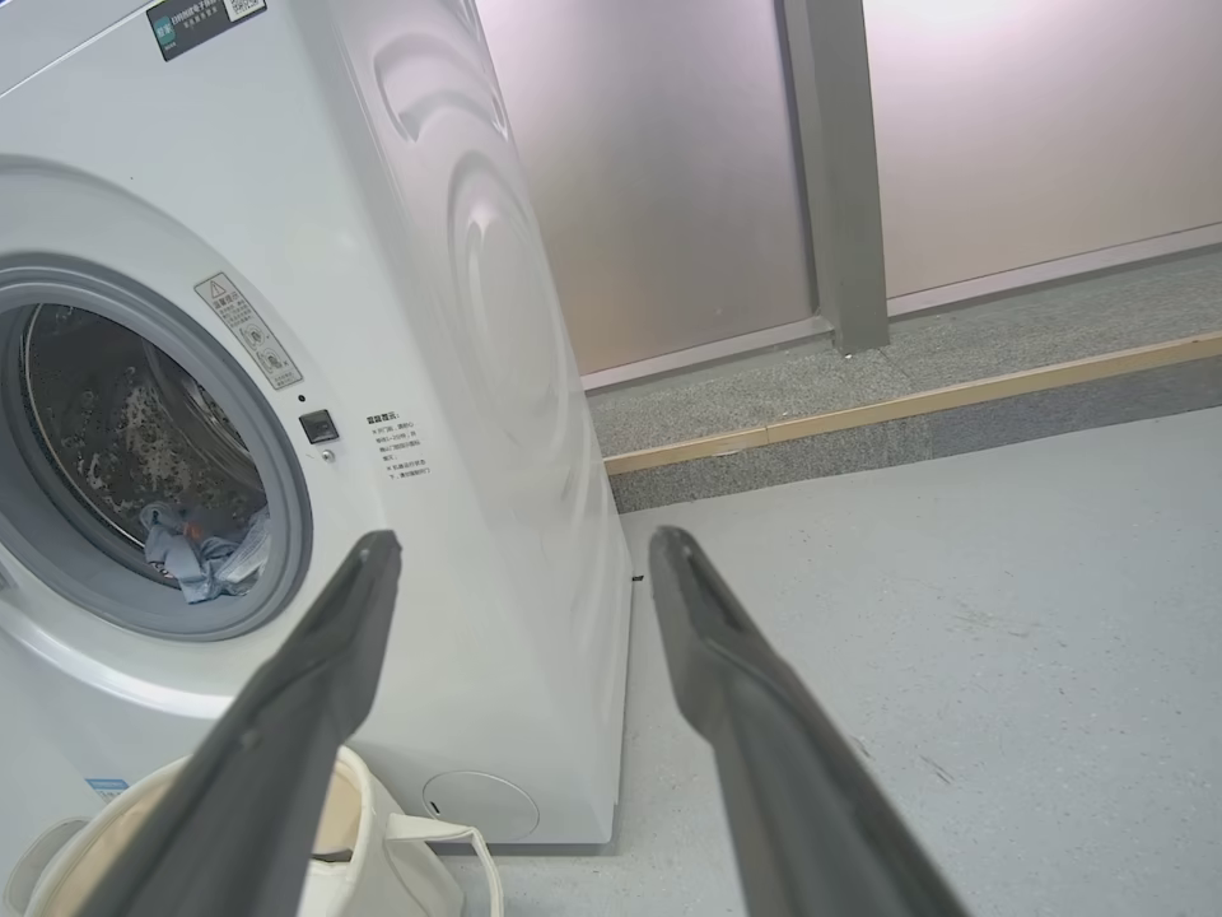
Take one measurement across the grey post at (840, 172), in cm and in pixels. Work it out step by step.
True size ~ 13.0 cm
Edge pixels: (800, 178), (877, 168)
Apparent size = sqrt((877 - 800)**2 + (178 - 168)**2) = 78 px
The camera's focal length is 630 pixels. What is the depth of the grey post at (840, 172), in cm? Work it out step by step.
Distance = focal length * true size / apparent size = 630 * 13.0 / 78 = 105.0 cm
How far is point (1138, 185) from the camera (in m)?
1.08
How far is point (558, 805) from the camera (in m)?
0.55
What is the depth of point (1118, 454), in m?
0.87
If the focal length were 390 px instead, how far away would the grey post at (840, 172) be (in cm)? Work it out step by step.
Distance = focal length * true size / apparent size = 390 * 13.0 / 78 = 65.0 cm
